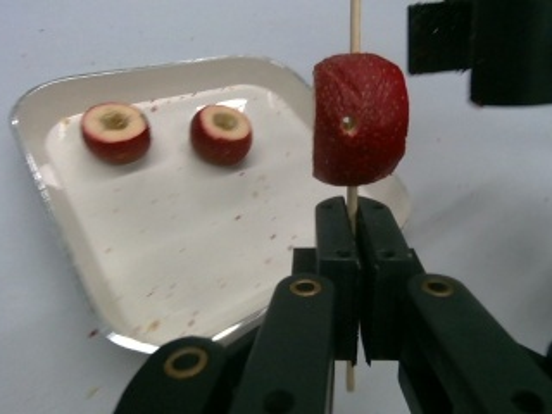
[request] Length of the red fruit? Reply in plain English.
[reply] I'd say 2.9 centimetres.
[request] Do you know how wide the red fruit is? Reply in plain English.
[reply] 2.0 centimetres or so.
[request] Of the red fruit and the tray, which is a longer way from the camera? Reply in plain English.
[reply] Farther: the tray
